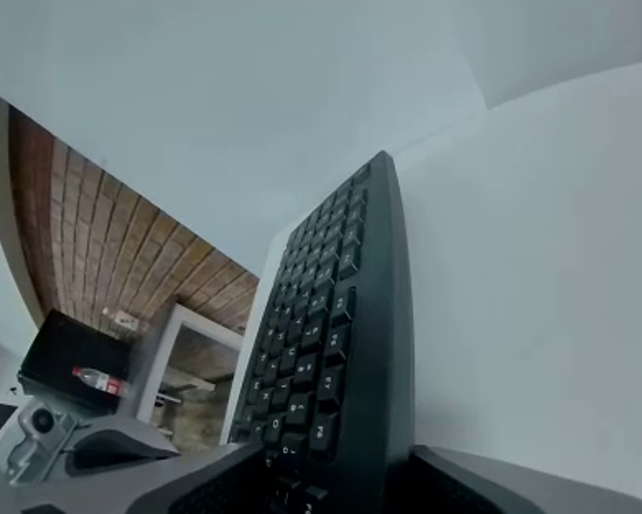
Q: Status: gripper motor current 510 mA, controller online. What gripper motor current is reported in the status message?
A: The reported gripper motor current is 510 mA.
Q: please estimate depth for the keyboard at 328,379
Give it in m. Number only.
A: 0.100
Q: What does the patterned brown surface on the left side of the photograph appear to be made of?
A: It appears to be made of bricks.
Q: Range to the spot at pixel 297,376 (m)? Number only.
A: 0.113
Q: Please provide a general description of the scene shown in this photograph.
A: The photograph shows a tilted, wide-angle view of an indoor space, with a dark computer keyboard held between the gripper's fingers. Pale, plain surfaces fill much of the upper and right-hand parts of the view. On the left, there are a brick-patterned surface, a black box-like object, a bottle with a red label and some grey equipment.
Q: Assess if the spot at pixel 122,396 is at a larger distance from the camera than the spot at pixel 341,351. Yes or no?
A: yes
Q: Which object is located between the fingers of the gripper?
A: A keyboard is located between the fingers of the gripper.
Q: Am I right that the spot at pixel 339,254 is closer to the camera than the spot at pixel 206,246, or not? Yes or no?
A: yes
